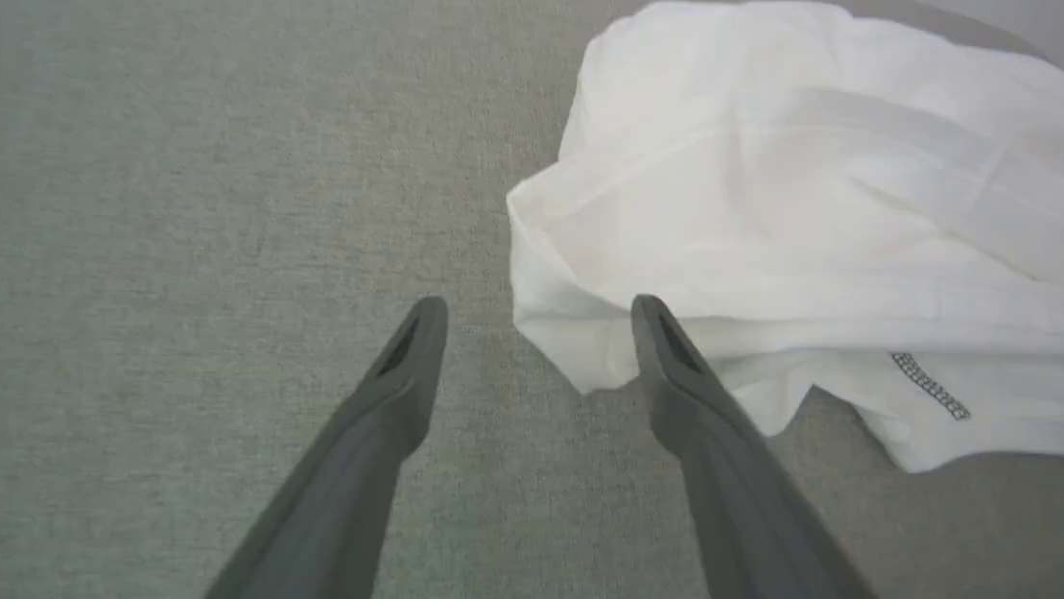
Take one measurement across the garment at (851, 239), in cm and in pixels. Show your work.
True size ≈ 14.8 cm
Endpoints: (816, 385), (904, 26)
Size in pixels = √((904 − 816)² + (385 − 26)²) = 370 px
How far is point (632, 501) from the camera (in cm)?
15.9
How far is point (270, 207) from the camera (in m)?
0.172
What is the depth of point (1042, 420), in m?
0.184
